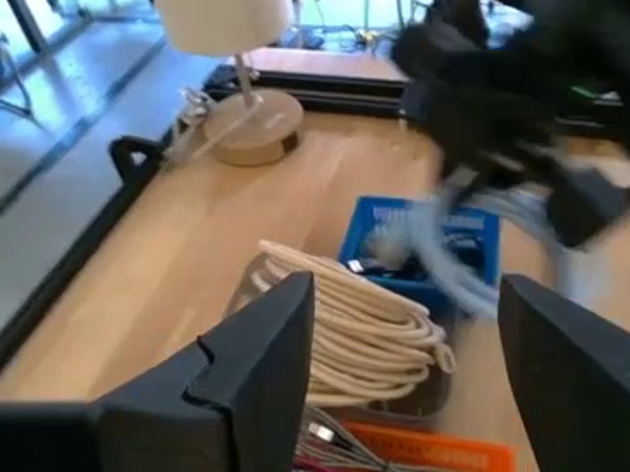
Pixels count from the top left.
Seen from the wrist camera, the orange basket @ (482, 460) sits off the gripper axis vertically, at 264 millimetres down.
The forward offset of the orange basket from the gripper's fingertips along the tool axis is 222 millimetres.
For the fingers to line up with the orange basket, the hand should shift 85 millimetres right.
